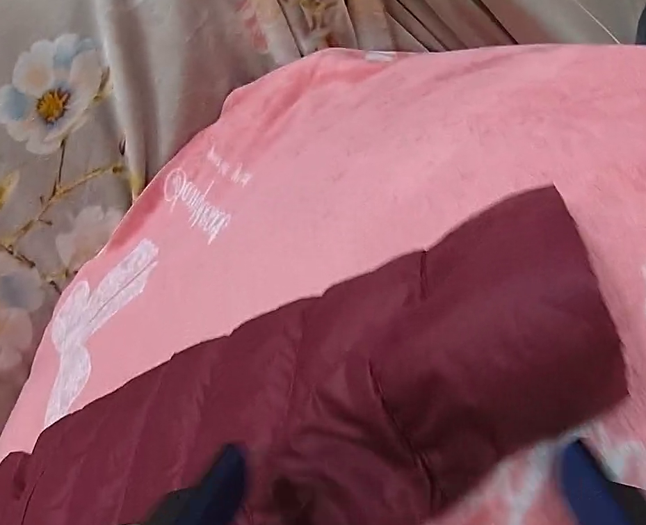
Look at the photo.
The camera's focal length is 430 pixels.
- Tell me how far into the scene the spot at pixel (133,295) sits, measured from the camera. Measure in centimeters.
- About 44.0 cm.
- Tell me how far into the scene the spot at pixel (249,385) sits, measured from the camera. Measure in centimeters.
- About 19.1 cm.
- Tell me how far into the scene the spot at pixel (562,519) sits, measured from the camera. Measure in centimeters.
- About 8.5 cm.
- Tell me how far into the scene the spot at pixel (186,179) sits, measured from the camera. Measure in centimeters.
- About 60.4 cm.
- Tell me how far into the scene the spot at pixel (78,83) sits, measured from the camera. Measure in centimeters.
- About 51.8 cm.
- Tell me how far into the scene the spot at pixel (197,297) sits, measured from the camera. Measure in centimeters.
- About 32.8 cm.
